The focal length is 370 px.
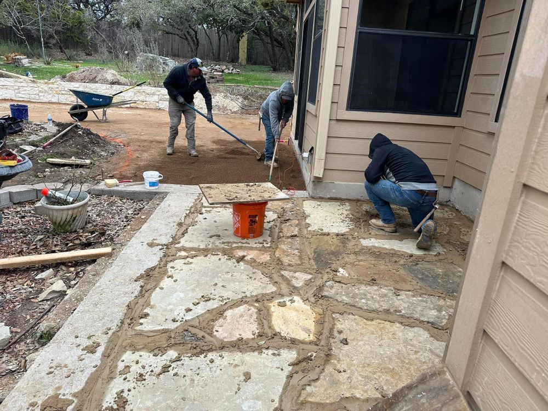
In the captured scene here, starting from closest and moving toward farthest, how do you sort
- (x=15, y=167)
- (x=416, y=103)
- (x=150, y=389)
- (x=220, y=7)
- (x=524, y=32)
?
(x=524, y=32), (x=150, y=389), (x=15, y=167), (x=416, y=103), (x=220, y=7)

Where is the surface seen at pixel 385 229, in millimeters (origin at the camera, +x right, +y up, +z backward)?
(1152, -252, -3789)

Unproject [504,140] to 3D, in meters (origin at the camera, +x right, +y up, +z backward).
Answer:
(0.65, 0.18, -1.02)

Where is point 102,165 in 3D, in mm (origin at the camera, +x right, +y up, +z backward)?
(-2748, 646, -5887)

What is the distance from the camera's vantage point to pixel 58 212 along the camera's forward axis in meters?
3.40

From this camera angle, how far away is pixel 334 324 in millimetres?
2322

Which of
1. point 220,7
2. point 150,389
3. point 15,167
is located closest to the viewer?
point 150,389

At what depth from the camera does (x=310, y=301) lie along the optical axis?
2549mm

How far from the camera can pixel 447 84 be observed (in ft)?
14.1

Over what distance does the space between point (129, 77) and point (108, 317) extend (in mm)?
15077

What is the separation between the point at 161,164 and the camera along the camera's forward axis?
600 centimetres

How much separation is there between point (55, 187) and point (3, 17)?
2095 cm

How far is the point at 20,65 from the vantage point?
16.9 metres

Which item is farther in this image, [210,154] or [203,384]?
[210,154]

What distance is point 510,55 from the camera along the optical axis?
3.62 metres

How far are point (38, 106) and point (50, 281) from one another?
12.0 metres

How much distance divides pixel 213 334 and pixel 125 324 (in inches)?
21.1

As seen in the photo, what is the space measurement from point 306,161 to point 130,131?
5285 mm

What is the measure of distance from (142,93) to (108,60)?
307 inches

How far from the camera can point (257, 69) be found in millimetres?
21203

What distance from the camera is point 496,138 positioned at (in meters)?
1.06

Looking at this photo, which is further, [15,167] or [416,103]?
[416,103]
